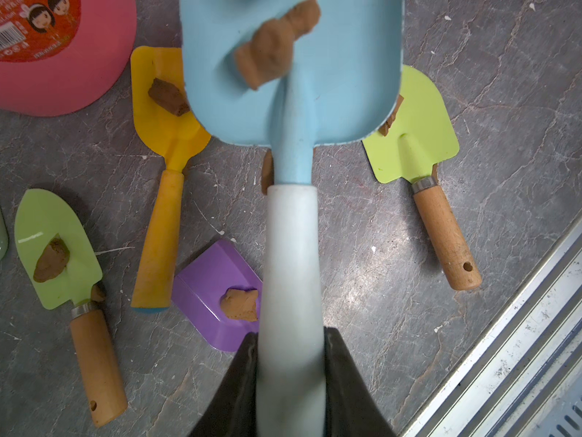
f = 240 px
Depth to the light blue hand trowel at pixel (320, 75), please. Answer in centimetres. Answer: 8.2 cm.
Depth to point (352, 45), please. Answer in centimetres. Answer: 8.1 cm.
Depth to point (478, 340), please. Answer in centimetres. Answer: 22.9 cm.
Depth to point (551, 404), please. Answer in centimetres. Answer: 23.2 cm.
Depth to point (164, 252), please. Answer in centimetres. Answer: 18.2 cm.
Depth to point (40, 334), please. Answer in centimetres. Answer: 22.5 cm.
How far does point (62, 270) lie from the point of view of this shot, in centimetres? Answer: The depth is 21.5 cm.
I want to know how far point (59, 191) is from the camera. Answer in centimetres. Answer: It's about 21.9 cm away.
